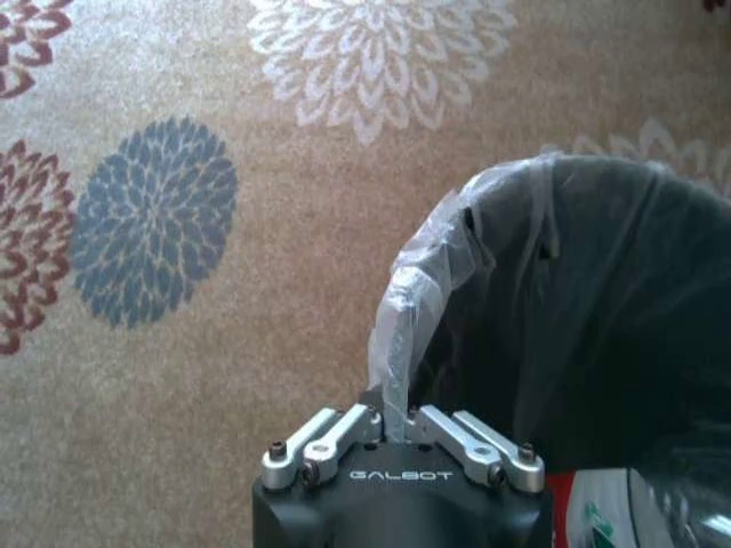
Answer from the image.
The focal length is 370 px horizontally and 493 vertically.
i need the depth for the floral carpet @ 171,228
No need to be exact. Use a full sentence.

The depth of the floral carpet @ 171,228 is 50 centimeters.

i need the depth for the point at 257,96
No need to be exact. Use a full sentence.

The depth of the point at 257,96 is 57 centimeters.

i need the depth for the point at 635,80
No need to be exact. Use a full sentence.

The depth of the point at 635,80 is 51 centimeters.

i need the depth for the point at 707,123
No need to be exact. Use a full sentence.

The depth of the point at 707,123 is 48 centimeters.

i need the depth for the point at 447,64
No need to be exact. Use a full sentence.

The depth of the point at 447,64 is 55 centimeters.

i need the depth for the point at 230,289
No need to be exact. Use a full sentence.

The depth of the point at 230,289 is 47 centimeters.

Estimate the true distance between the point at 210,404 and the floral carpet @ 171,228. No need to be exact. Use a full sentence.

The point at 210,404 and the floral carpet @ 171,228 sit about 20 centimeters from each other.

